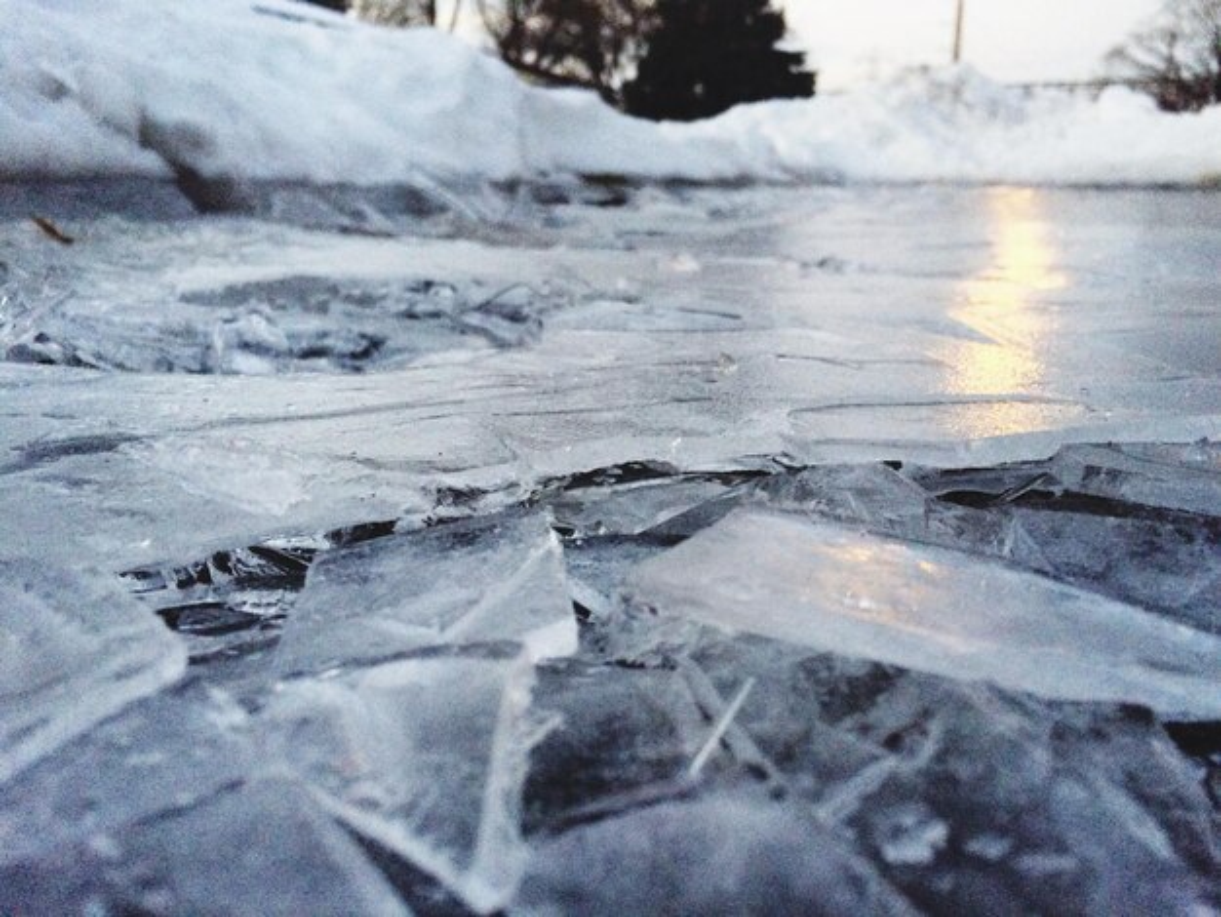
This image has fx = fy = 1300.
<question>Order the point at (322,521) and the point at (991,662) by distance to the camera: which is closest?</question>
<answer>the point at (991,662)</answer>
<question>Can you tell if the broken ice shard at (432,594) is closer to the camera than the point at (658,486)?</question>
<answer>yes</answer>
<question>How far away does the point at (449,619) sit from the point where this was shot in centimetres?</question>
<answer>36.0cm</answer>
<question>Compute the norm of the vector from the point at (322,521) to the broken ice shard at (432,594). I need it in centimetres.</question>
<answer>6.6cm</answer>
<question>How distant is the point at (658,486) from the point at (991,662) in centimetres?</question>
<answer>14.6cm</answer>
